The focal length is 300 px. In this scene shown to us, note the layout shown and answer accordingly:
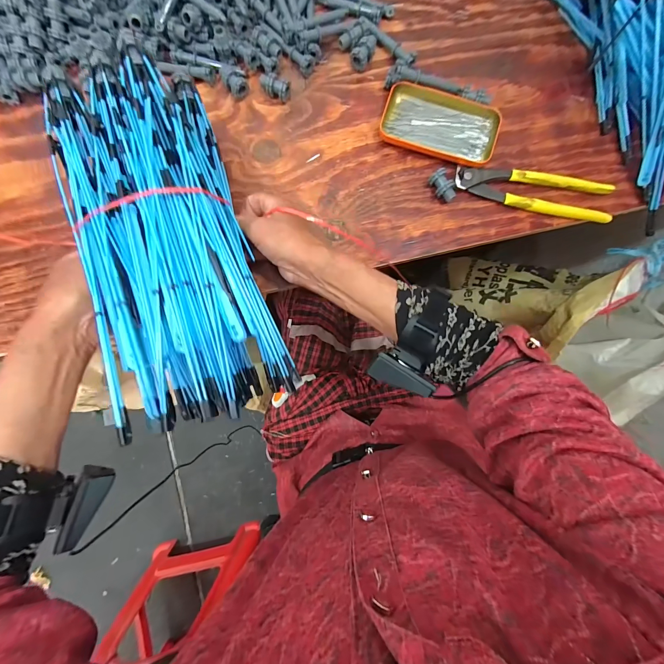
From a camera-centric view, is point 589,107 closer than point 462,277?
Yes

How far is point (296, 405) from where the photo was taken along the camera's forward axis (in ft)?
1.818

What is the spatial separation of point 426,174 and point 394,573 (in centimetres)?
42.3

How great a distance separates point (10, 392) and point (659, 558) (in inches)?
17.38

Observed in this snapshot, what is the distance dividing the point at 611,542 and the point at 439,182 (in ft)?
1.220

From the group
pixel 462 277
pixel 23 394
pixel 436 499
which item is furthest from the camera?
pixel 462 277

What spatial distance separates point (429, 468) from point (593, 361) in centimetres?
55.5

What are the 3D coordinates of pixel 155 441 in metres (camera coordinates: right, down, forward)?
(-0.653, 0.406, 1.117)

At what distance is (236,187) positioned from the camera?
392 millimetres

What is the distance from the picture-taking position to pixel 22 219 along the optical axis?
1.314ft

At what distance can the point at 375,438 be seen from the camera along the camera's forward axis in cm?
44.9

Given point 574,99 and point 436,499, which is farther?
point 574,99

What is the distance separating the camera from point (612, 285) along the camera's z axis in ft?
1.578

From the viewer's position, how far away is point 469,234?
0.395m

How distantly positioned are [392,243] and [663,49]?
14.67 inches

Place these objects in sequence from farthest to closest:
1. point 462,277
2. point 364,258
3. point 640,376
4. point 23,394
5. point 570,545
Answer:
point 462,277
point 640,376
point 364,258
point 23,394
point 570,545

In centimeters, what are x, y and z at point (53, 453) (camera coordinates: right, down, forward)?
(-25.4, 11.1, 27.5)

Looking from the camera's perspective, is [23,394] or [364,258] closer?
[23,394]

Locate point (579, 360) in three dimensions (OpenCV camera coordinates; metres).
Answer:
(0.514, 0.058, 0.627)

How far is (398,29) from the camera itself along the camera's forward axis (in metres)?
0.415

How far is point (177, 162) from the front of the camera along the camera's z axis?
0.315 m

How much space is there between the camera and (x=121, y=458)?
1040 mm

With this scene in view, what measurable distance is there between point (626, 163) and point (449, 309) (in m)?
0.363
